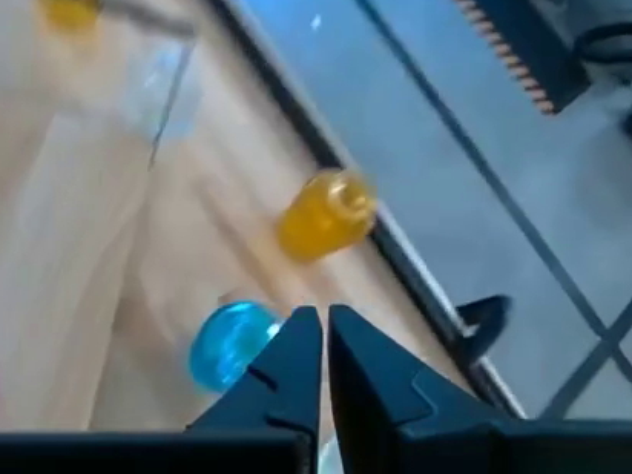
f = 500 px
Of pixel column 411, row 437 and pixel column 244, row 85, the one sitting further away is pixel column 244, row 85.
The range from the camera to pixel column 493, row 275 is 1.82 m.
Of pixel column 519, row 157 and pixel column 525, row 8, the one sitting further away is pixel column 525, row 8.
The depth of pixel column 431, row 42 is 2.12 m.
A string stretched from pixel column 493, row 275 to pixel column 503, row 3 would measure 1.40 m.
A straight line from pixel column 411, row 437 to pixel column 244, row 85 would be 0.54 m long.
Taking depth into account, pixel column 519, row 157 and pixel column 525, row 8 are 0.88 m apart.
